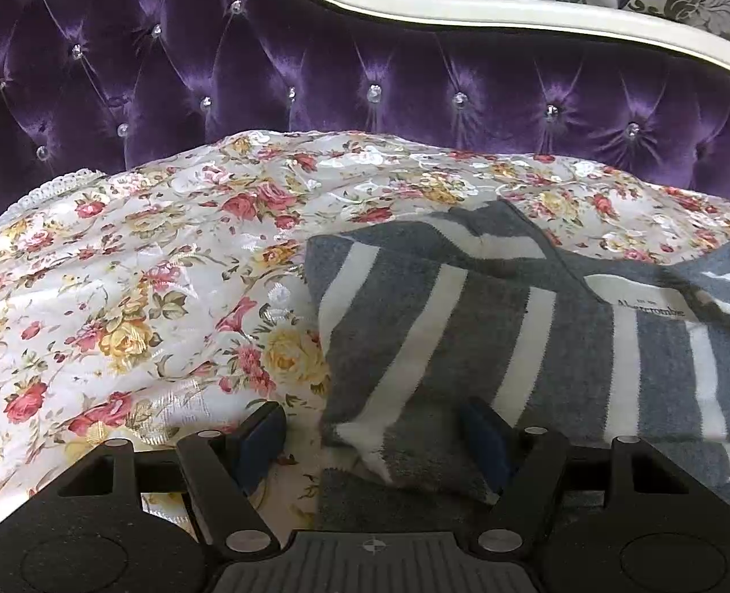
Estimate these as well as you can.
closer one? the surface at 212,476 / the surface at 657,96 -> the surface at 212,476
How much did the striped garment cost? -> Can't tell from the photo.
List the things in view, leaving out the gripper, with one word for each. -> Headboard, bedspread, garment, wall
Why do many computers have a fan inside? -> The fan moves air to keep the parts from overheating.
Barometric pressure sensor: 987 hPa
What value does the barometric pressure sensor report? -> The barometric pressure sensor reads 987 hPa.
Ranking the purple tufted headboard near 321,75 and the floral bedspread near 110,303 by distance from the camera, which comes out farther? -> the purple tufted headboard
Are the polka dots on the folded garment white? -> It has stripes, not polka dots.
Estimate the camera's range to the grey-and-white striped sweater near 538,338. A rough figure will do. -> 0.16 m
